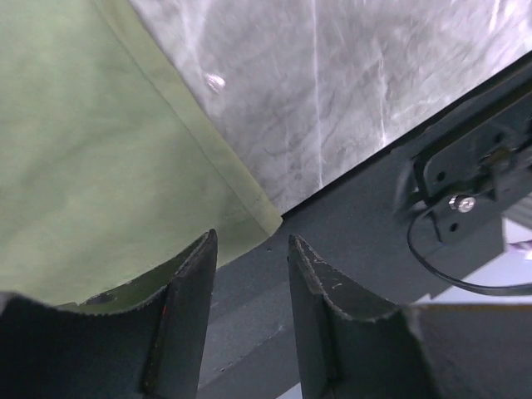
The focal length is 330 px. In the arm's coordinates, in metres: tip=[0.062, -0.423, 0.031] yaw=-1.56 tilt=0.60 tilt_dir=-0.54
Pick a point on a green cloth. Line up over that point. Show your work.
Green cloth: at (119, 172)
Where the gripper would land: (240, 222)
Offset right in the image ≈ -0.053 m
Offset up in the image ≈ 0.031 m
Image right, in the arm's axes = (cos(yaw), sin(yaw)) = (cos(-1.56), sin(-1.56)) = (0.011, -1.000)
Image up, in the arm's axes = (-sin(yaw), cos(yaw)) = (1.000, 0.011)
Move = offset right × image right + offset up × image up = -0.053 × (0.011, -1.000) + 0.031 × (1.000, 0.011) = (0.030, 0.053) m
New position = tip + move = (0.062, -0.423) + (0.030, 0.053) = (0.092, -0.370) m
Distance to move = √(0.030² + 0.053²) = 0.061 m
Lined up before the move (within 0.02 m)? 0.061 ≥ 0.02, so no
